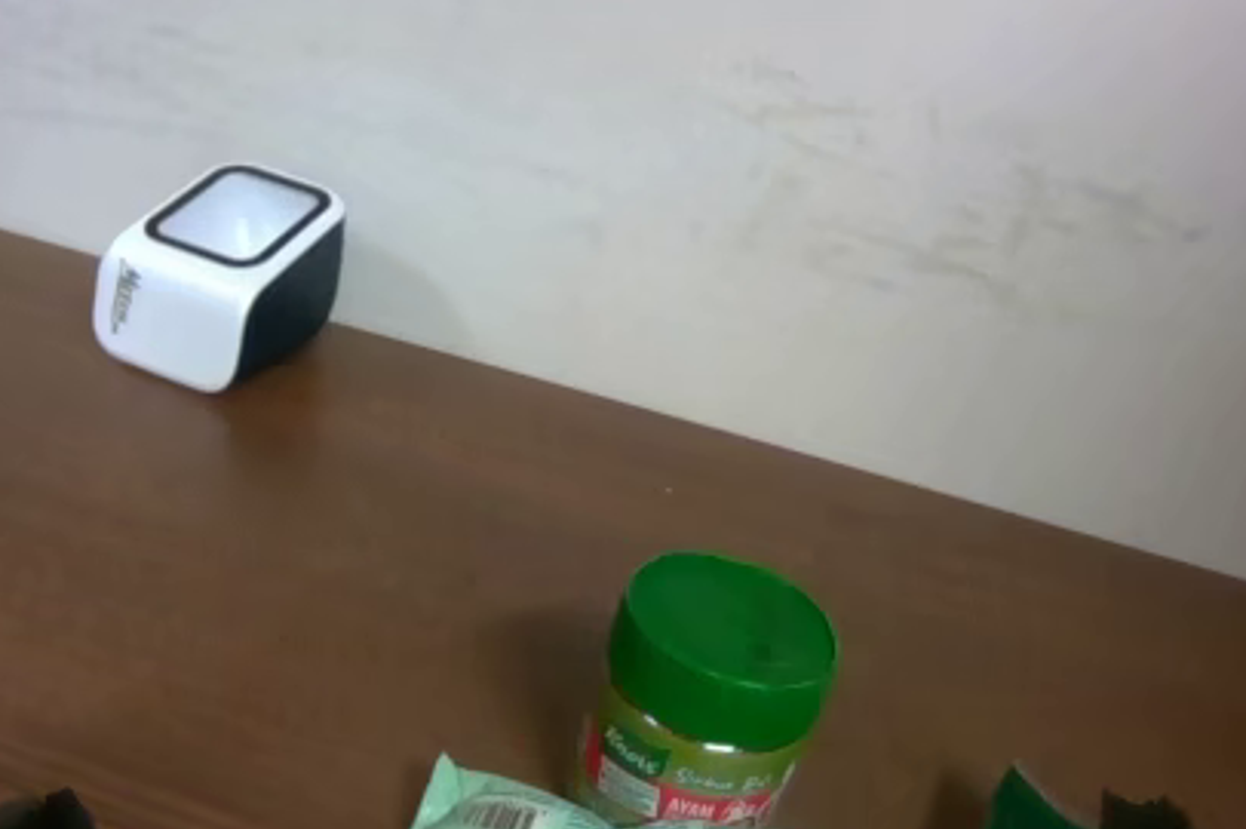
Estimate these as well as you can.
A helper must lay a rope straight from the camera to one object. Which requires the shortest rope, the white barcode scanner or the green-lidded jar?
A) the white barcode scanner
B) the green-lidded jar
B)
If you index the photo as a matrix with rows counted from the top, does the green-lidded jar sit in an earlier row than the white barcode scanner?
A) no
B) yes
A)
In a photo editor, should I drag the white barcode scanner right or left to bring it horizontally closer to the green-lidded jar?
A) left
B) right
B)
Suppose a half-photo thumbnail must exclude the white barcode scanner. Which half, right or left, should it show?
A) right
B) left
A)
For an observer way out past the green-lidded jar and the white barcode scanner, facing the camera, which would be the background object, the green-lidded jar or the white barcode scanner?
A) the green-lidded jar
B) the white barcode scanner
A)
